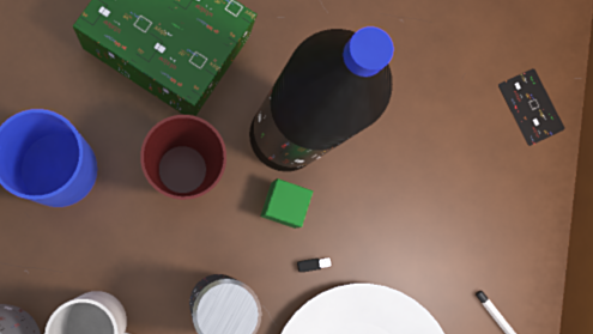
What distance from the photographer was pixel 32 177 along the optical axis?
64.0cm

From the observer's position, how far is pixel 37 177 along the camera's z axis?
2.103 ft

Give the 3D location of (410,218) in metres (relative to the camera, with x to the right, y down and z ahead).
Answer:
(0.134, 0.062, 0.729)

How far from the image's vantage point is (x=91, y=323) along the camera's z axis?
2.073 ft

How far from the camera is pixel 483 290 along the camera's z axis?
2.411 feet

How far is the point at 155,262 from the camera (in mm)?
659

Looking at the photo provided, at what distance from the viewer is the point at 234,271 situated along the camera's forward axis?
0.677 metres

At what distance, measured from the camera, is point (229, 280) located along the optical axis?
55.7cm

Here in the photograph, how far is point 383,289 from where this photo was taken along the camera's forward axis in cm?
68.7

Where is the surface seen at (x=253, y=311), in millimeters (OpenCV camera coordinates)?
(-41, 138, 555)

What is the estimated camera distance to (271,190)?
67.2 cm
